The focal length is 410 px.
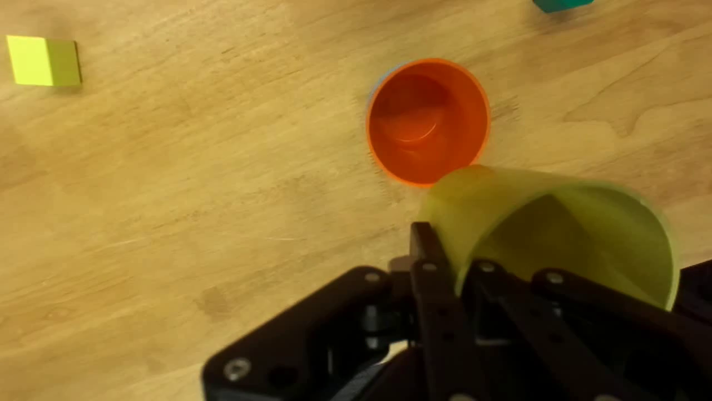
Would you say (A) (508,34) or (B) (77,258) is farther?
(B) (77,258)

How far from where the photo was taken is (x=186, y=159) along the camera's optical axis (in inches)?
14.16

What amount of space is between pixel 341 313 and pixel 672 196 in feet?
1.337

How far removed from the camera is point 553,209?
7.61 inches

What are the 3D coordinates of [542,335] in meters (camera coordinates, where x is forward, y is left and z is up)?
(0.089, -0.040, -0.029)

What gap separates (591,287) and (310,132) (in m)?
0.275

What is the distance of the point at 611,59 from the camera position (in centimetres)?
34.0

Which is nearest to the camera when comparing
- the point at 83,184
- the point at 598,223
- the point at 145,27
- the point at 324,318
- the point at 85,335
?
the point at 324,318

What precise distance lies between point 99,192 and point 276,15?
0.223 meters

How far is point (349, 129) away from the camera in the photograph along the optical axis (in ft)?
1.161

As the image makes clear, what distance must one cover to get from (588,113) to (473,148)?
158 mm

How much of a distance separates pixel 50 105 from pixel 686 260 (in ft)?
1.971

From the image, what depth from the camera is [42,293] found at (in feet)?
1.311

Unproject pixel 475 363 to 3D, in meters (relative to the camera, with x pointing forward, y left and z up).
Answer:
(0.078, -0.023, -0.031)

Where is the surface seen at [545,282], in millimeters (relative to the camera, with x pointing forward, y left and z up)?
(118, -54, -23)

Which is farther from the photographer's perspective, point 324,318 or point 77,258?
point 77,258

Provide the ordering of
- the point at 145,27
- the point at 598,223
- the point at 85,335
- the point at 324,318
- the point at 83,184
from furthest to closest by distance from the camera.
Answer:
the point at 85,335 > the point at 83,184 > the point at 145,27 > the point at 598,223 > the point at 324,318

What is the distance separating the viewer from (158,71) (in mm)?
336

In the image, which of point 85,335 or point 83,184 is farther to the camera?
point 85,335

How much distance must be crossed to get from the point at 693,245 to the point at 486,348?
16.71 inches

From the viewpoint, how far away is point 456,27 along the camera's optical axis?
329 millimetres

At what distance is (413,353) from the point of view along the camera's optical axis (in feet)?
0.304

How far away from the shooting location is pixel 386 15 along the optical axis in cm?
32.5
